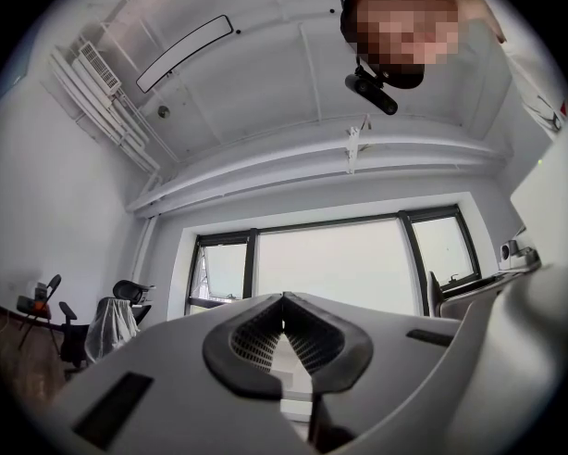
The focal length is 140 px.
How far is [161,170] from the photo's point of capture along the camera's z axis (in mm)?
1814

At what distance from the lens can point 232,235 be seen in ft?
5.509

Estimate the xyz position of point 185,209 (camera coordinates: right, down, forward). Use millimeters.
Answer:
(-1330, -237, 1640)

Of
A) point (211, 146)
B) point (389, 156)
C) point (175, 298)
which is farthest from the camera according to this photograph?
point (211, 146)

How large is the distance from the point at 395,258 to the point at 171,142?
3638 millimetres

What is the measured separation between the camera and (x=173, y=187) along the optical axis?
1.164 m

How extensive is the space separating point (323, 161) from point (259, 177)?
537 mm

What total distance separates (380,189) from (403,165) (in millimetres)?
332

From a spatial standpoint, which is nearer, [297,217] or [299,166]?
[299,166]

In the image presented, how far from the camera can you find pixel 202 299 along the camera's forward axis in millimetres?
1408

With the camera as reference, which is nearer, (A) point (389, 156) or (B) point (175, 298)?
(A) point (389, 156)

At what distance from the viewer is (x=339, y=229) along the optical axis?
145.1 cm

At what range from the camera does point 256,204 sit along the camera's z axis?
141.1cm

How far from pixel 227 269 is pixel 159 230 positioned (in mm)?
1324

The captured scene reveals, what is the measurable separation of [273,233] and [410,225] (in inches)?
58.86

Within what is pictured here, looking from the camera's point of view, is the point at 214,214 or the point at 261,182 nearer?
the point at 261,182

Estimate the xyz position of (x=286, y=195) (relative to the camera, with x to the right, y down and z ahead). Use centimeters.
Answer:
(2.4, -31.2, 135.9)

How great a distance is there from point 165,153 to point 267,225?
92.22 inches

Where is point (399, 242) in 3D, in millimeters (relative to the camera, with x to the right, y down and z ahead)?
(1199, 156, 1219)

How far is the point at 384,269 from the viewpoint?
1.174 meters

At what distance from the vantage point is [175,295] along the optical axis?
4.238 ft

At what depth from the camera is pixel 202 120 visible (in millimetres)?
1605

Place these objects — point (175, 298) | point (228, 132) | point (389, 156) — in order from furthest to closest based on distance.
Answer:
point (228, 132)
point (175, 298)
point (389, 156)
